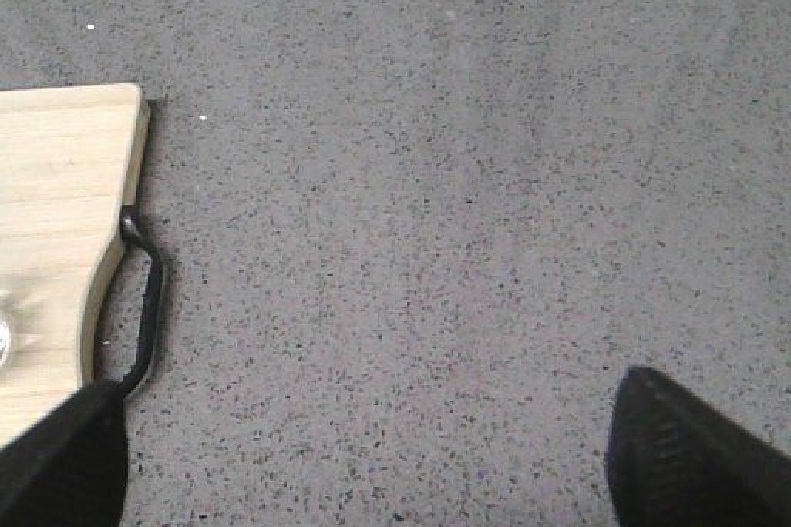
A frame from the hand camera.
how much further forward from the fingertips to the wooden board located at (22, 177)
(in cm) 25.6 centimetres
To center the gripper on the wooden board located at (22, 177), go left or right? left
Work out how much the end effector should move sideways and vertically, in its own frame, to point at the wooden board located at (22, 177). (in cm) left by 16.8 centimetres; down by 3.7 centimetres
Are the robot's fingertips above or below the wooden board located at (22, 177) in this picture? below
